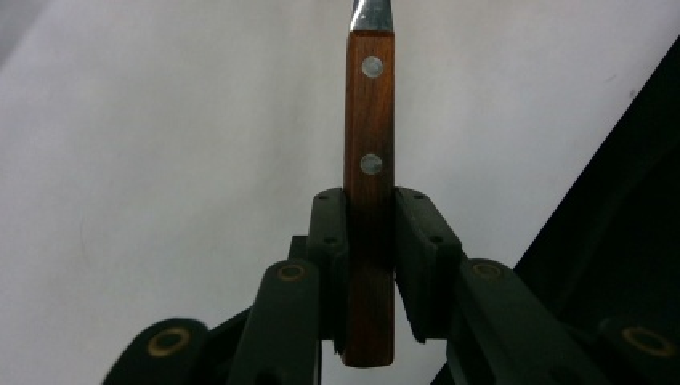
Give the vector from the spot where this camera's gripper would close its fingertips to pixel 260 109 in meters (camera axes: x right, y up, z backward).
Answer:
(-0.041, 0.041, -0.026)

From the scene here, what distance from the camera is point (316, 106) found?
0.141m

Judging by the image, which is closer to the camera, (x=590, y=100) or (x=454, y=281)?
(x=454, y=281)

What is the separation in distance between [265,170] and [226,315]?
2.38 inches

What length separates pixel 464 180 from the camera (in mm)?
146

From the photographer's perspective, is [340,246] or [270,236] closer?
[340,246]

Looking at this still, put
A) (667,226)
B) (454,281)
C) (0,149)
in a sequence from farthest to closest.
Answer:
(667,226) > (0,149) > (454,281)

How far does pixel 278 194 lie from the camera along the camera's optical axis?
0.141m

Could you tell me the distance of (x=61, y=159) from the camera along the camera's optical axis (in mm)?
135

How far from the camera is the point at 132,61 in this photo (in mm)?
136

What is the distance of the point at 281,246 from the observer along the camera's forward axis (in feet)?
0.463

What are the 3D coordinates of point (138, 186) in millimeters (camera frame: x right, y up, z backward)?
(-80, 2, -137)

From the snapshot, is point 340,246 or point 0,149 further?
point 0,149

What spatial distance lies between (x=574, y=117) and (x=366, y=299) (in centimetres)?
12.7

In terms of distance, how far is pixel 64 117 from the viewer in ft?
0.443

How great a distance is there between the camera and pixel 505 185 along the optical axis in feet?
0.482

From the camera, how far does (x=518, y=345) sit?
4.9 centimetres

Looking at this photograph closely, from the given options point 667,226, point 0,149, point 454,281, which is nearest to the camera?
point 454,281

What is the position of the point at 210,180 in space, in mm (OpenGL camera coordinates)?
(-51, 5, -139)

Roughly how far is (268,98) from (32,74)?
3.58 inches

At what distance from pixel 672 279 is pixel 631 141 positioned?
0.225 feet

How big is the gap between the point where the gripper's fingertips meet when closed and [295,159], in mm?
44

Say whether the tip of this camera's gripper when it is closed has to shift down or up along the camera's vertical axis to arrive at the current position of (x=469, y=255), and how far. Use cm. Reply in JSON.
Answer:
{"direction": "down", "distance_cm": 1.9}

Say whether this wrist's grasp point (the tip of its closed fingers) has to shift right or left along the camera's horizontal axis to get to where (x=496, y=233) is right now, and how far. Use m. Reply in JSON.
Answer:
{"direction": "right", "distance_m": 0.057}

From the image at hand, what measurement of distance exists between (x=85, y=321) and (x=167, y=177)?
65 millimetres

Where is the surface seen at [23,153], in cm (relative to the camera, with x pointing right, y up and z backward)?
(-12.3, 1.5, -13.4)

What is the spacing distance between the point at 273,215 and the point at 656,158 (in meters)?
0.174
